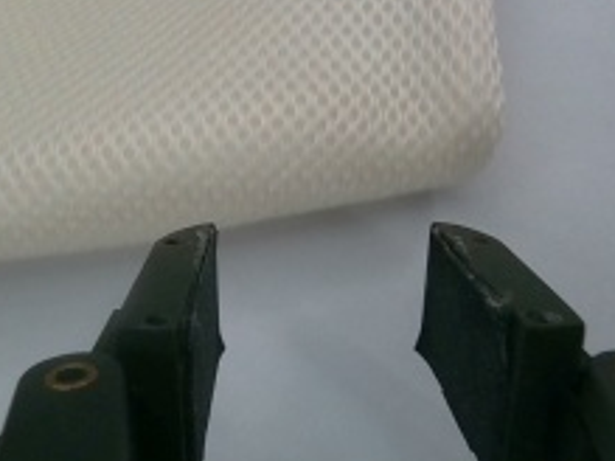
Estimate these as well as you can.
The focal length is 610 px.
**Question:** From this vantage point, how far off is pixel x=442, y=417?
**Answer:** 15 cm or so.

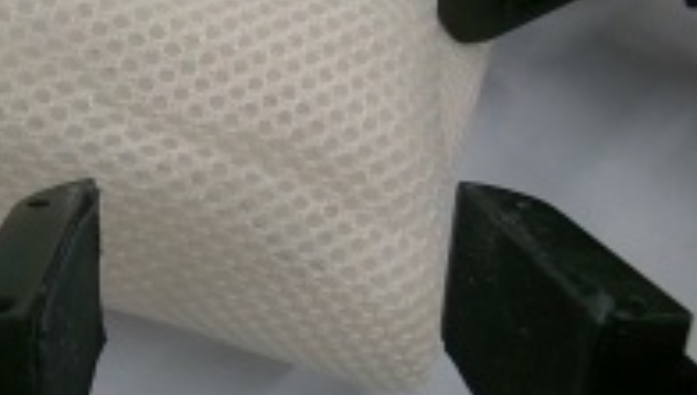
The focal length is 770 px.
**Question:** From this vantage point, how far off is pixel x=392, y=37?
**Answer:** 17 cm or so.

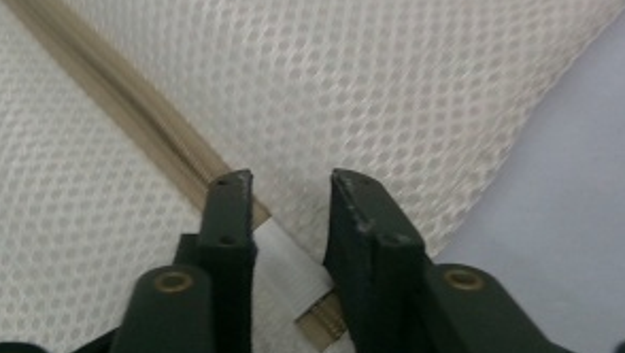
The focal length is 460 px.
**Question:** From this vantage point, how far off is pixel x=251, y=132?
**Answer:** 11 cm or so.

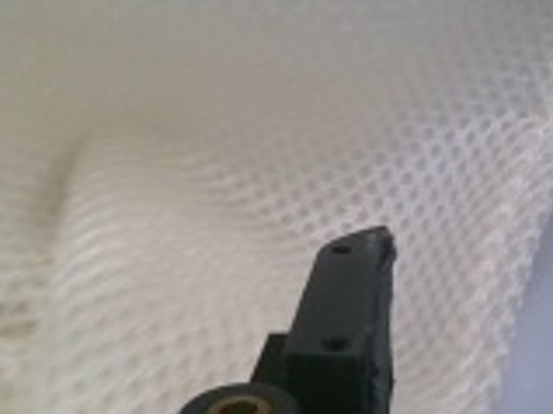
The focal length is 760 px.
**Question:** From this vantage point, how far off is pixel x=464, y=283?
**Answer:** 19 cm or so.

